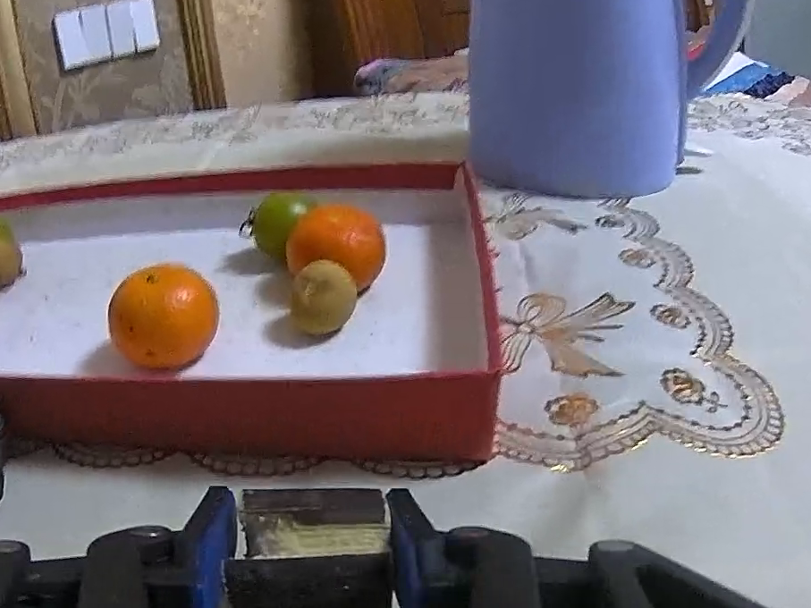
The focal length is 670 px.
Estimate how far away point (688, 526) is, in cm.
16.0
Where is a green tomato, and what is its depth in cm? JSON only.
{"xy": [270, 223], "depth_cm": 31.1}
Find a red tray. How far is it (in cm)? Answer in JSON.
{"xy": [404, 384], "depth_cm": 18.2}
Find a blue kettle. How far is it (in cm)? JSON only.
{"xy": [583, 77], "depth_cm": 34.7}
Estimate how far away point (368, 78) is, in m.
1.144
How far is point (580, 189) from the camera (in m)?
0.375
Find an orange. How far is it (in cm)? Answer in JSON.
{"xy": [160, 308], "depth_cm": 24.1}
